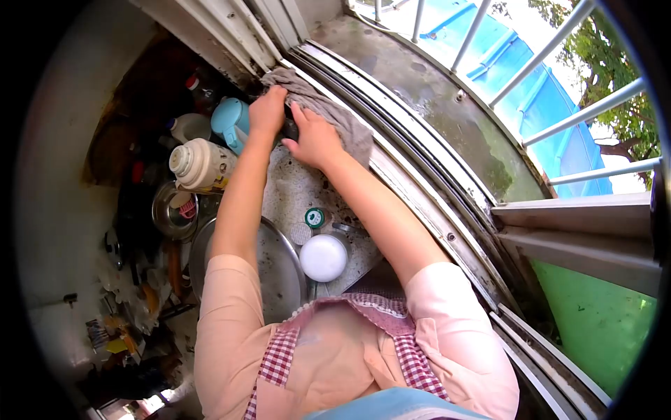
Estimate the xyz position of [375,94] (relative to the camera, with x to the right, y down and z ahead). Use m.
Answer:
(0.075, -0.249, 0.392)

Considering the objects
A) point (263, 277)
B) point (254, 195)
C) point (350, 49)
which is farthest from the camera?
point (263, 277)

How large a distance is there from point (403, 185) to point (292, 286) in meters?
0.40

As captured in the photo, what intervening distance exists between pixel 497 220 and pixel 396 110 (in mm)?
308

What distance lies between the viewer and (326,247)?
449 mm

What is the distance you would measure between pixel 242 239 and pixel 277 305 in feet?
1.23

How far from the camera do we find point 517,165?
0.37 metres

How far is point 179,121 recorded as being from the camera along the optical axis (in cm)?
40.4

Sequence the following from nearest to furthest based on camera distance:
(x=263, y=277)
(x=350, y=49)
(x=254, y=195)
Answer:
(x=254, y=195), (x=350, y=49), (x=263, y=277)

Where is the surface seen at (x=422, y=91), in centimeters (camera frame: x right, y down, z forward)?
(18.2, -27.0, 39.3)

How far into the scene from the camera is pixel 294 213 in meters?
0.63

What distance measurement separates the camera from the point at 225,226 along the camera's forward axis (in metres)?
0.28

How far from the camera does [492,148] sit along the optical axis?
1.229 ft

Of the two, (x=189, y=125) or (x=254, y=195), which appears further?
(x=189, y=125)

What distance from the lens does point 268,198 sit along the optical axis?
64.1cm

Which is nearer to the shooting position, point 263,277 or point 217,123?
point 217,123

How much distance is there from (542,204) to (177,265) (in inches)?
45.73

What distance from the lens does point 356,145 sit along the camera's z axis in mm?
349

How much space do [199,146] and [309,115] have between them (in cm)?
24.6

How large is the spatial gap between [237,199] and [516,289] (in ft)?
1.97

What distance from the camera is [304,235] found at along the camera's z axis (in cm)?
53.3

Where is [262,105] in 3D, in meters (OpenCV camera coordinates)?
(-0.148, -0.205, 0.351)
